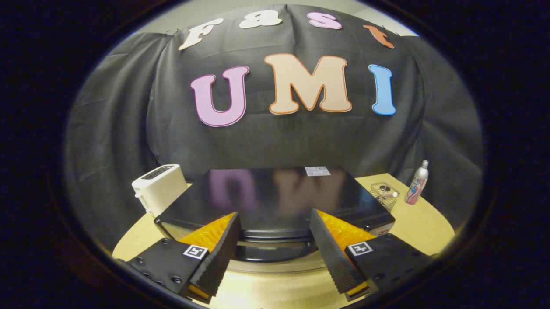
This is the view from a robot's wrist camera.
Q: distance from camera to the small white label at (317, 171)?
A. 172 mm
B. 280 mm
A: B. 280 mm
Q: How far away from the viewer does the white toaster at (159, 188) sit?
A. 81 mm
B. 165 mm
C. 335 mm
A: C. 335 mm
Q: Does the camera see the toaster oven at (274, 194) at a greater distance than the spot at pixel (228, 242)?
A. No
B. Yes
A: B. Yes
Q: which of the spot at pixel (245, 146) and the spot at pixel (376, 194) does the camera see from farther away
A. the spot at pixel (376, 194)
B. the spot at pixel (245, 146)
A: B. the spot at pixel (245, 146)
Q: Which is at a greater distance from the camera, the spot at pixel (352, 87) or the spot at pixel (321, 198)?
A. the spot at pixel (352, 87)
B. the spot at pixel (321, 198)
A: A. the spot at pixel (352, 87)
